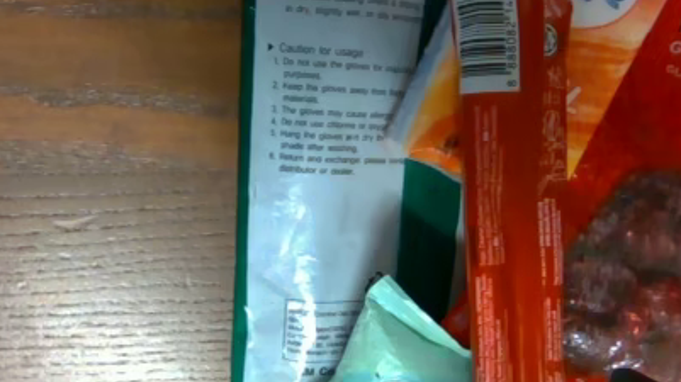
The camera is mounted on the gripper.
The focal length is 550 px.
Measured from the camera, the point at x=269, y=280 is 18 centimetres away.
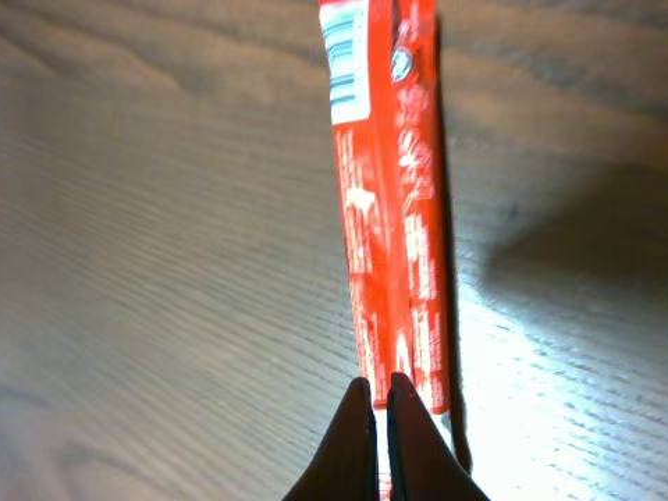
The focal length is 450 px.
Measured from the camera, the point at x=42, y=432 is 28 centimetres away.
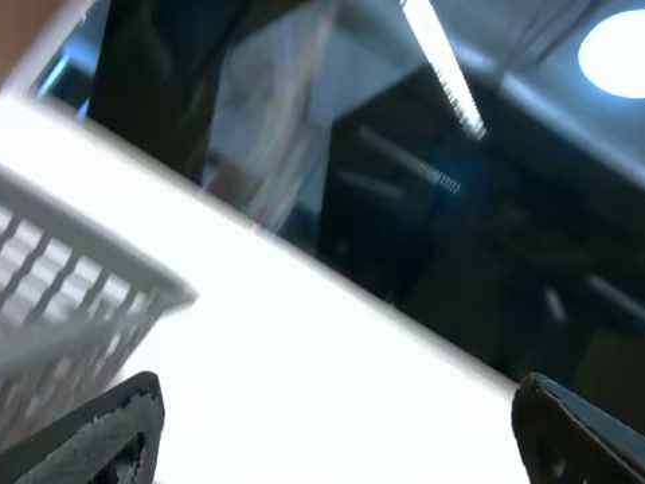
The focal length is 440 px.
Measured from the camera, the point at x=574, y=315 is 256 centimetres away.
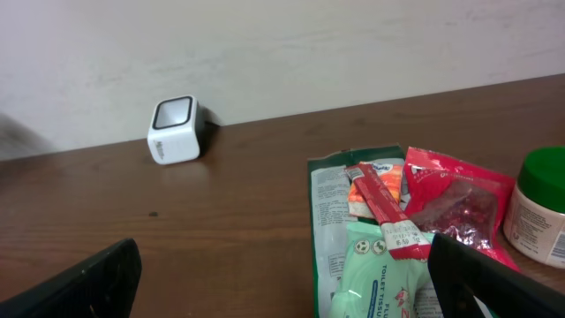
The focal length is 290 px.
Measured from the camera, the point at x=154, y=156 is 52 centimetres away.
